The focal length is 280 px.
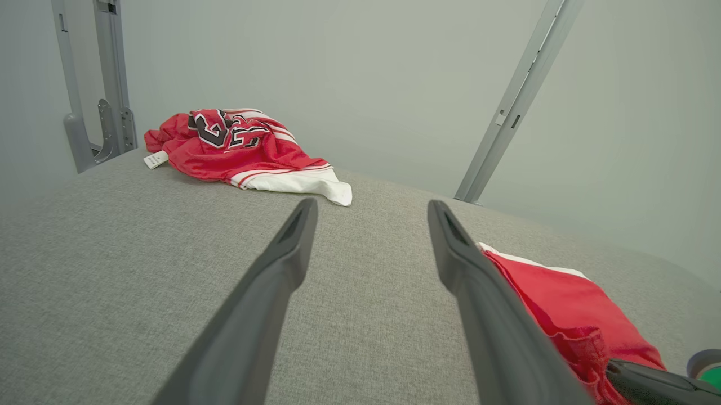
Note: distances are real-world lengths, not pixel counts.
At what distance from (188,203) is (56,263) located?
4.54 inches

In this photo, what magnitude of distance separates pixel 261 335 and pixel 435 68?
0.693 meters

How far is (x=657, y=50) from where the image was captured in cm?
58.1

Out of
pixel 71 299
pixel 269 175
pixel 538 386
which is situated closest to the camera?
pixel 538 386

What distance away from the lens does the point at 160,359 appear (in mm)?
170

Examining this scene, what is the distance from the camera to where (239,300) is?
6.5 cm

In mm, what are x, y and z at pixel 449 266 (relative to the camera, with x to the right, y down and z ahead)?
(26, 22, 82)

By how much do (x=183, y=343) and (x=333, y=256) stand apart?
13.9 centimetres

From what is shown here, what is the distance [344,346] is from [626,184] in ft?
3.022

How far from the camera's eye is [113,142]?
2.588ft

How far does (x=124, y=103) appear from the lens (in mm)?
738

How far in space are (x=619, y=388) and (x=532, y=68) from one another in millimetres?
661

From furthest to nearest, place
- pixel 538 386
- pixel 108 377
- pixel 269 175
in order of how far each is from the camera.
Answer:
pixel 269 175
pixel 108 377
pixel 538 386

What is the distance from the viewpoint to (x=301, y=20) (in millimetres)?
617

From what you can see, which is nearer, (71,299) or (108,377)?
(108,377)

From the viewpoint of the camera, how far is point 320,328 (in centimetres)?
21.2

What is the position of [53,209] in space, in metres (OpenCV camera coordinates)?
(-0.296, 0.016, 0.251)

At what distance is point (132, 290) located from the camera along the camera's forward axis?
20.1 centimetres

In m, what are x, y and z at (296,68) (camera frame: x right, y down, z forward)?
(-0.155, -0.305, 0.667)

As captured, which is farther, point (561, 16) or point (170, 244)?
point (561, 16)

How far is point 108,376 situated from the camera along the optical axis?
6.14 inches

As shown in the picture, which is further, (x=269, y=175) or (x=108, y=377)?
(x=269, y=175)

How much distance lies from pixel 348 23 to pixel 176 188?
1.688 feet
